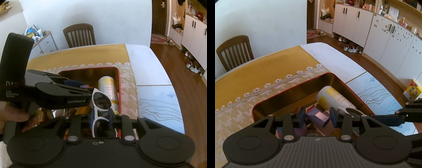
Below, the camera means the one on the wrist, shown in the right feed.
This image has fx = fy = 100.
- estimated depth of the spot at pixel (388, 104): 23.0 cm.
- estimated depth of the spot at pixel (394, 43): 110.0 cm.
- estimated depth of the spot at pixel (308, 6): 199.1 cm.
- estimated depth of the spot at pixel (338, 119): 10.0 cm.
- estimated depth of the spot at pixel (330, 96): 17.6 cm.
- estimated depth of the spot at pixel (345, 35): 190.4 cm.
